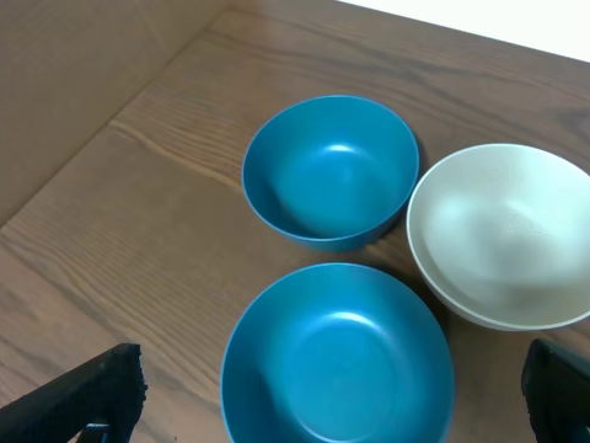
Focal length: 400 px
Relative to the camera, is point (272,155) nearer than the cream bowl? True or false? It may not be in the frame, in which case answer "N/A".
False
Which lies at the greater depth: point (261,416) or point (164,97)?
Point (164,97)
How far away from the viewer does point (123,358) sit in cm?
9.1 centimetres
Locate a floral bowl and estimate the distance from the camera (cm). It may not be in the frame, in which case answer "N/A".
N/A
Point to a blue bowl, then give the depth in cm. It may not be in the frame, in which case answer "N/A".
(334,357), 34.4 centimetres
